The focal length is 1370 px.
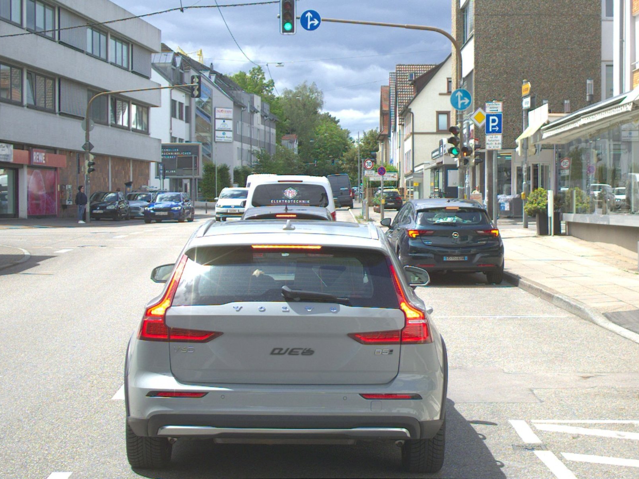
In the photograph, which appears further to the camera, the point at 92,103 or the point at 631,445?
the point at 92,103

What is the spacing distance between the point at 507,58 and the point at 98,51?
94.2 ft

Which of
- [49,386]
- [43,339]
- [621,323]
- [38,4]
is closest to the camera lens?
[49,386]

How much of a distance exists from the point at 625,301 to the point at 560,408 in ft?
26.9

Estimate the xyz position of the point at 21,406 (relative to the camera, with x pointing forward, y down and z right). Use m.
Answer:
(10.54, 1.28, -2.29)

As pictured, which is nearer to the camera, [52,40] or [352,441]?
[352,441]

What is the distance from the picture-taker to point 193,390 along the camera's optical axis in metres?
7.21

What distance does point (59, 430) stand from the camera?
31.3 feet

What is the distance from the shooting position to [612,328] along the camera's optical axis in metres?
16.8

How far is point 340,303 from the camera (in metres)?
8.95

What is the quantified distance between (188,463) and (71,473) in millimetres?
917

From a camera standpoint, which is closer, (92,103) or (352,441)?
(352,441)

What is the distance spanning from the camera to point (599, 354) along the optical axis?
560 inches

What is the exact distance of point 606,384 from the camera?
39.6 ft

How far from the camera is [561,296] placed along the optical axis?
65.3 ft

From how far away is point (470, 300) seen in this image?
2049 centimetres

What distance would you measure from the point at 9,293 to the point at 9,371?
32.3 ft

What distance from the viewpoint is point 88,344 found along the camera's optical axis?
15.0 meters

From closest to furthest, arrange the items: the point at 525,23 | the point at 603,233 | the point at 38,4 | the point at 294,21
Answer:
the point at 603,233 → the point at 294,21 → the point at 525,23 → the point at 38,4

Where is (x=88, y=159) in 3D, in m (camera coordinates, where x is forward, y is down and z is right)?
(73.42, -4.26, -12.36)

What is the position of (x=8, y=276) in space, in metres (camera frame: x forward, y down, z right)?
(26.05, 0.69, -5.91)

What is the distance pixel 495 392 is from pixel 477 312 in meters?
7.13

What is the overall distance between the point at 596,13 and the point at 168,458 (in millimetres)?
49061
